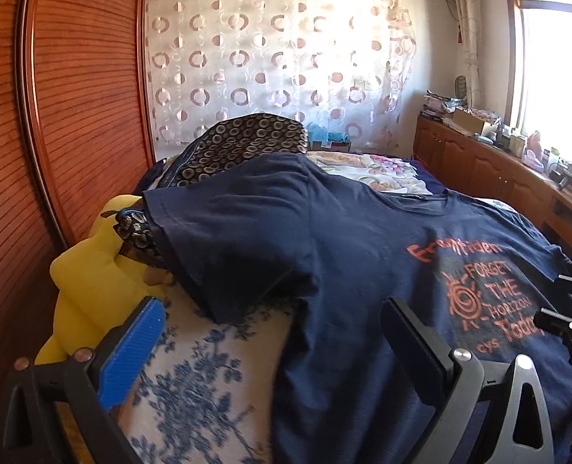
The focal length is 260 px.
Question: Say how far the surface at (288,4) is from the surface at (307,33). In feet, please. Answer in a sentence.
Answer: A string stretched from the surface at (288,4) to the surface at (307,33) would measure 1.0 feet.

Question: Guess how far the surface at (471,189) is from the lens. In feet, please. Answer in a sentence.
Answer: The scene depth at the surface at (471,189) is 4.8 feet.

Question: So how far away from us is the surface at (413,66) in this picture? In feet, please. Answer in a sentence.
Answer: The distance from the camera to the surface at (413,66) comes out to 5.6 feet.

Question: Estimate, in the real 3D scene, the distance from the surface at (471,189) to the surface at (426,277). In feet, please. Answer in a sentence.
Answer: The Euclidean distance from the surface at (471,189) to the surface at (426,277) measures 5.6 feet.

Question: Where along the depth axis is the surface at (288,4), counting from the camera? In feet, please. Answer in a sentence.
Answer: The z-distance from the camera to the surface at (288,4) is 4.6 feet.

